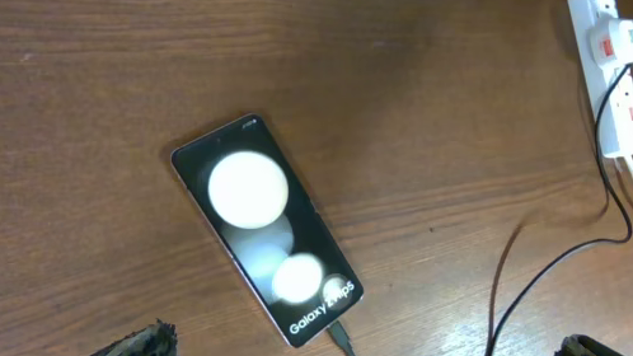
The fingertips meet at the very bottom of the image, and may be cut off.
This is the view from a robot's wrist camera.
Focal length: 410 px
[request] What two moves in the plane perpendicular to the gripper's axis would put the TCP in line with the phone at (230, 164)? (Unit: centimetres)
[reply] The gripper should go 10.2 centimetres to the left and 2.9 centimetres down.
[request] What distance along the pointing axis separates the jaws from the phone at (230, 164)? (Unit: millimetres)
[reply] 206 millimetres forward.
